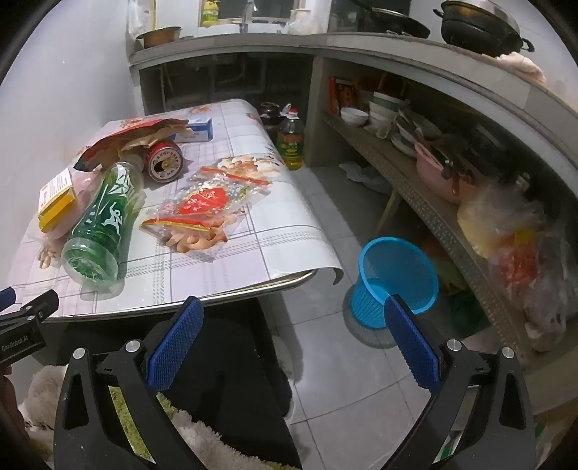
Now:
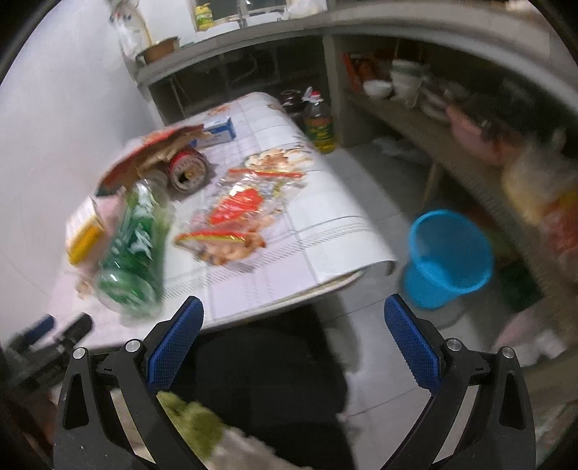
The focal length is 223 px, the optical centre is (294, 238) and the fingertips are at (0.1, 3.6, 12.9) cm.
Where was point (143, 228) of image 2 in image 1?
[117, 207]
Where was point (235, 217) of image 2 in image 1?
[202, 211]
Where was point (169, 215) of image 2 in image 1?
[140, 200]
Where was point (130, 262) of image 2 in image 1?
[101, 235]
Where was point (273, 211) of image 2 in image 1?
[237, 211]
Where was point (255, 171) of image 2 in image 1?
[226, 173]
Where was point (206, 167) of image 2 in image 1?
[181, 162]
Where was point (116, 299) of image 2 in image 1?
[80, 270]
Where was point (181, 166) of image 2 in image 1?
[159, 156]
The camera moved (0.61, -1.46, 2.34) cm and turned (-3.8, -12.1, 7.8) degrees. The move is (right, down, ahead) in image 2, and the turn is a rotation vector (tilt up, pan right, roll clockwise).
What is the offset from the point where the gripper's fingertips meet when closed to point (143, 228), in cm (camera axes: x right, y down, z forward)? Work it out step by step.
Same point in image 1: (117, 207)
Lens distortion: too large to triangulate
Estimated depth: about 20.2 cm
Right of the camera: about -16.4 cm
Down from the camera: about -1.0 cm
From the fingertips = (right, down, depth) - fingertips = (-16.4, -1.0, 20.2) - (0.1, 3.6, 12.9) = (-16.5, -4.6, 7.3) cm
Would closing now pinch that exact spot? no
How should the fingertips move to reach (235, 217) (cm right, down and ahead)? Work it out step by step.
Same point in image 1: (202, 211)
Lens distortion: too large to triangulate
Estimated depth: about 26.0 cm
Right of the camera: about -7.1 cm
Down from the camera: about -2.4 cm
From the fingertips = (right, down, depth) - fingertips = (-7.1, -2.4, 26.0) - (0.1, 3.6, 12.9) = (-7.2, -6.0, 13.1) cm
Would closing now pinch that exact spot? no
